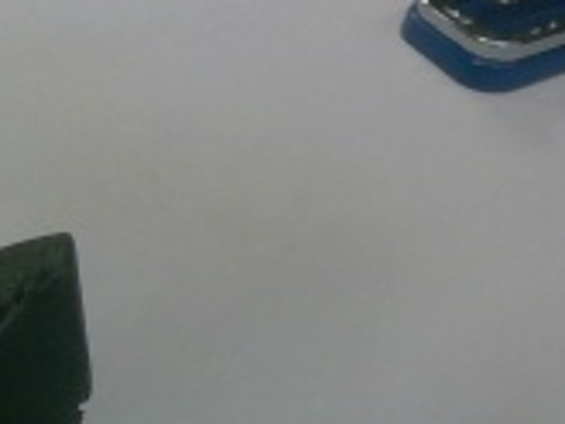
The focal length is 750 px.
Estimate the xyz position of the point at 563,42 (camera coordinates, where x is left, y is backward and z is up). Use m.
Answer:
(-0.100, -0.258, 0.061)

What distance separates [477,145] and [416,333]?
80 millimetres

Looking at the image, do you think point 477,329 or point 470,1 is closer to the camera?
point 477,329

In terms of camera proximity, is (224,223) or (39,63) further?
(39,63)

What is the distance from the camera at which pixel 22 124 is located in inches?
9.58

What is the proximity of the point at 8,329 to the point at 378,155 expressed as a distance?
16.6 centimetres

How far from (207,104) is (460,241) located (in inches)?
3.87

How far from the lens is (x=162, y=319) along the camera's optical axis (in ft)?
0.61

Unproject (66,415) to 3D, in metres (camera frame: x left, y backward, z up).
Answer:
(0.024, -0.087, -0.023)

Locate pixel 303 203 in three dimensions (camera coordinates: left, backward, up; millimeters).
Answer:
(-6, -215, 2)

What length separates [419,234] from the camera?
0.21 meters

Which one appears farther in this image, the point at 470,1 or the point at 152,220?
the point at 470,1

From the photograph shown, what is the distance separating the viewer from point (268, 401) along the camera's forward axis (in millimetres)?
168

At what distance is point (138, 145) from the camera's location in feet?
0.77

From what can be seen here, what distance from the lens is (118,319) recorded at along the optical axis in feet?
0.61

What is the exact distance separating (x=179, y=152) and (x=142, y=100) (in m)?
0.03

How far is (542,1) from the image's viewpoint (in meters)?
0.26

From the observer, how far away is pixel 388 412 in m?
0.17

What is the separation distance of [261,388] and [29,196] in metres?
0.09

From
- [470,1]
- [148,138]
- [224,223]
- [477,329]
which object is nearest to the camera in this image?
[477,329]

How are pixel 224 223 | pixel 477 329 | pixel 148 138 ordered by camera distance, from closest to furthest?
pixel 477 329 → pixel 224 223 → pixel 148 138

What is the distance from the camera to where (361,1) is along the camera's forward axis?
0.995ft

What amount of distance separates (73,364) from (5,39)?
0.22m
